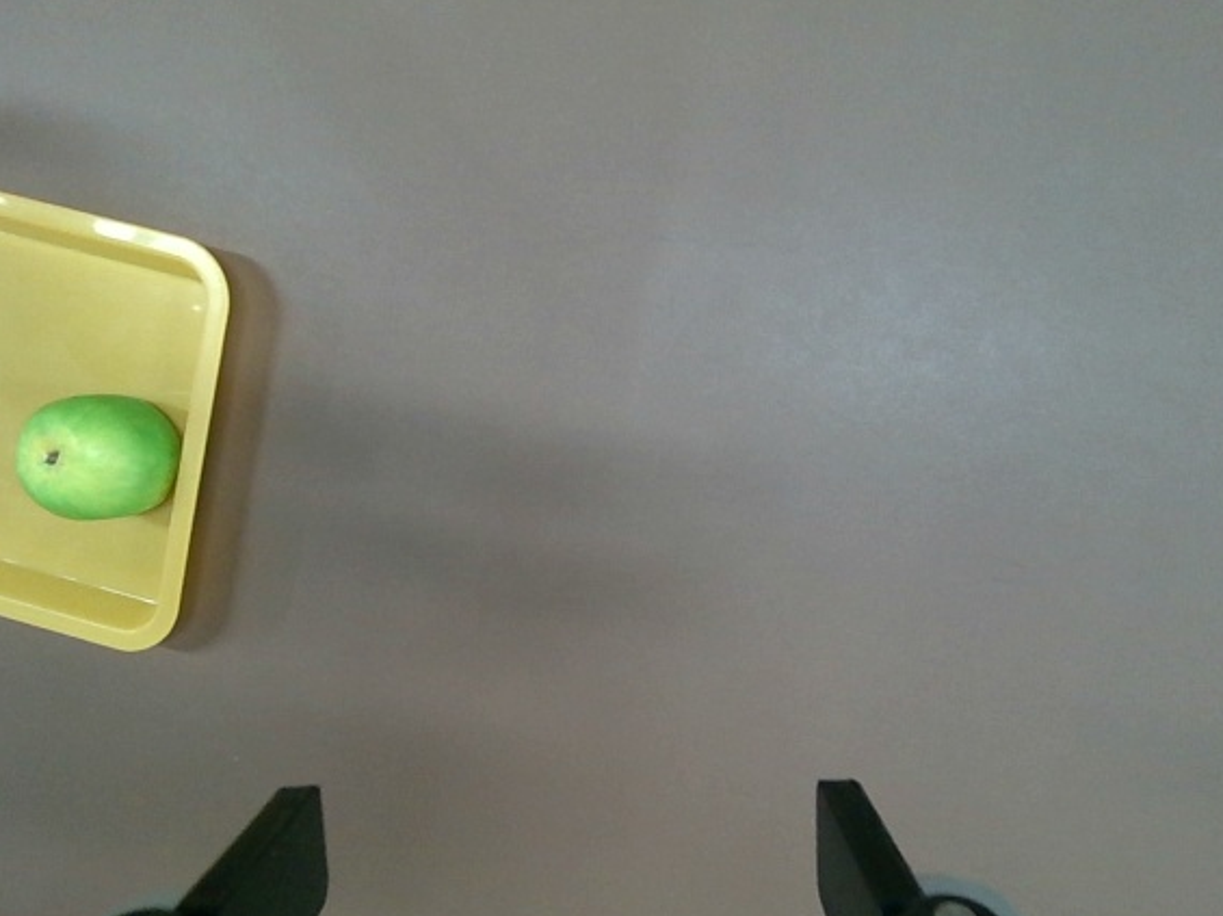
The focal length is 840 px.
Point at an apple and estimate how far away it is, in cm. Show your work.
Pixel: (94, 455)
Opposite edges: (97, 395), (97, 518)
Size in the image = 518 - 395 = 123 px
True size: about 7.3 cm
Distance = focal length * true size / size in the image = 840 * 7.3 / 123 = 49.9 cm
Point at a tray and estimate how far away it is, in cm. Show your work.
Pixel: (55, 304)
Opposite edges: (16, 620), (84, 214)
Size in the image = sqrt((84 - 16)^2 + (620 - 214)^2) = 412 px
True size: about 26.4 cm
Distance = focal length * true size / size in the image = 840 * 26.4 / 412 = 53.8 cm
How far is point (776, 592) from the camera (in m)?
0.509
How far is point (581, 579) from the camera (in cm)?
52.2
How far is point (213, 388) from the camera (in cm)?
50.1
